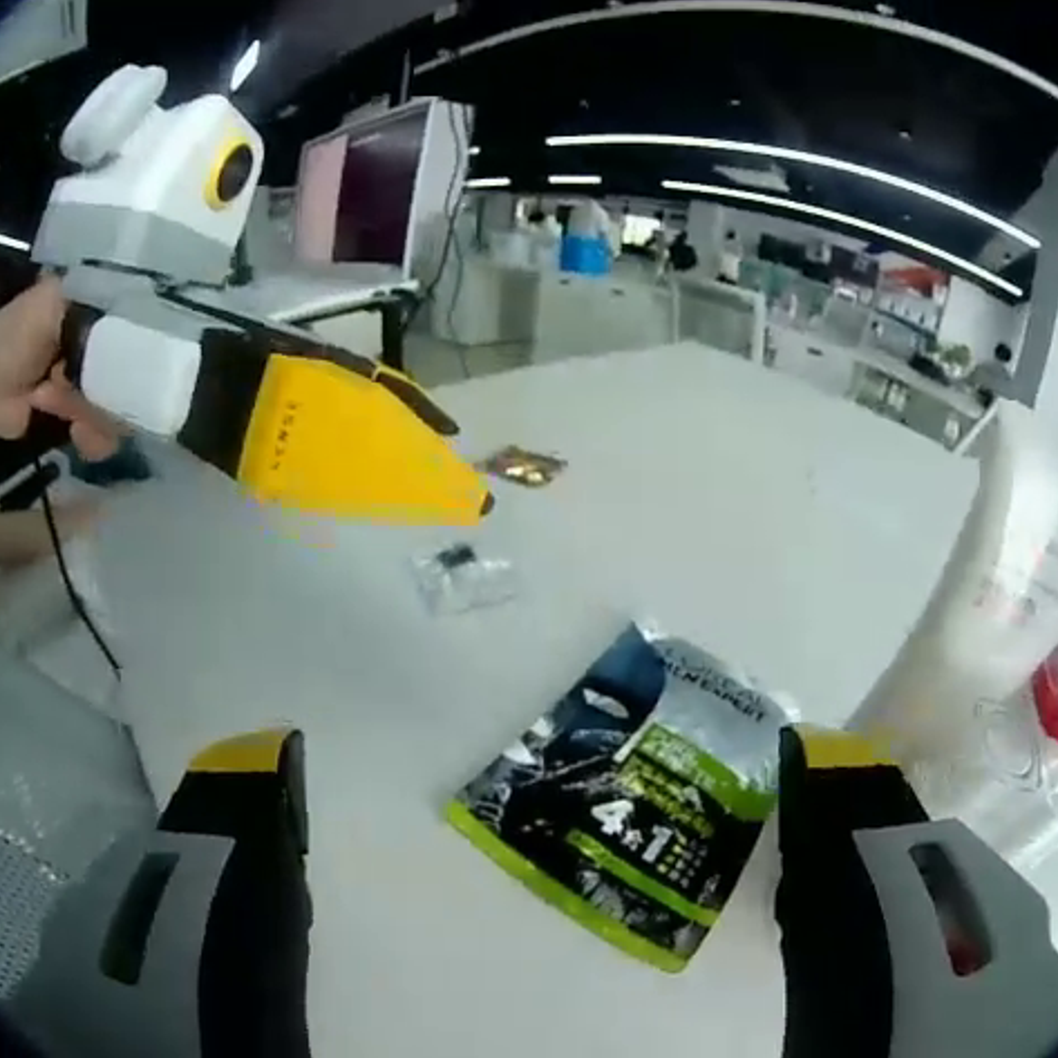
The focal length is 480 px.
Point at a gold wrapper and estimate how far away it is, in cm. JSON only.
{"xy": [520, 464], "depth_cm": 42.0}
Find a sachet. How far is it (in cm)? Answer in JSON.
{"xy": [636, 817], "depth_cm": 16.8}
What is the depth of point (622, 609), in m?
0.28
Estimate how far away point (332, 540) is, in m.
0.31
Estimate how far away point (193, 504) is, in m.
0.33
